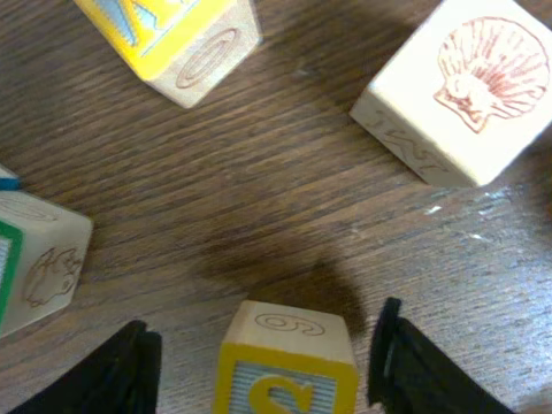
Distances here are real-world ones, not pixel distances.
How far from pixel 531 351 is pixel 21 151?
6.60 inches

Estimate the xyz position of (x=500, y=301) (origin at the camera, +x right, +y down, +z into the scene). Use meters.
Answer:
(0.063, 0.027, 0.110)

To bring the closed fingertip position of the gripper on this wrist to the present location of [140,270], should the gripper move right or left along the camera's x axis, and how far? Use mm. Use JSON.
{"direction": "left", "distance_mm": 35}

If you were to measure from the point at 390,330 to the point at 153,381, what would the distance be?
57 mm

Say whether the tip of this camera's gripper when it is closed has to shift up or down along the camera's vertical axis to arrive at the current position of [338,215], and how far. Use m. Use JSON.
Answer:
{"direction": "up", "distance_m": 0.032}

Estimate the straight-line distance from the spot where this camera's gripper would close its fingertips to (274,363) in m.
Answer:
0.017

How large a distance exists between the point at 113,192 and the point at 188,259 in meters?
0.033

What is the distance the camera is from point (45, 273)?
0.320 feet

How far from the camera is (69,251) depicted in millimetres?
106

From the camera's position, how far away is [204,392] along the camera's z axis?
0.117 metres

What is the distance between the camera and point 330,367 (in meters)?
0.080

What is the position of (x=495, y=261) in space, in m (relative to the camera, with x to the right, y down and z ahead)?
(0.061, 0.015, 0.109)

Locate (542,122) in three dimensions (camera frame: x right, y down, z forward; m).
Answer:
(0.051, -0.016, 0.076)

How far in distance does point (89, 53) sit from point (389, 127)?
96 mm

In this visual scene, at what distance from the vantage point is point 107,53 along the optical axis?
11.5 cm

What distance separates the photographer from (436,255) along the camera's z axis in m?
0.110

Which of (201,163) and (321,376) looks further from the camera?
(201,163)

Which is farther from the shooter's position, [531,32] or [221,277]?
[221,277]

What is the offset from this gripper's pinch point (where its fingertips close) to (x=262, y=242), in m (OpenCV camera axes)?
(0.004, -0.024, 0.019)

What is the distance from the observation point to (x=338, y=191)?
0.112 m

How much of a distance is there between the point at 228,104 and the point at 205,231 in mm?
40

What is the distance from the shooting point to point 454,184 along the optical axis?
0.090 meters

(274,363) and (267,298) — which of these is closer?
(274,363)

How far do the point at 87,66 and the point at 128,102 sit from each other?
1.9 cm

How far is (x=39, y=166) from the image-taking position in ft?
0.386
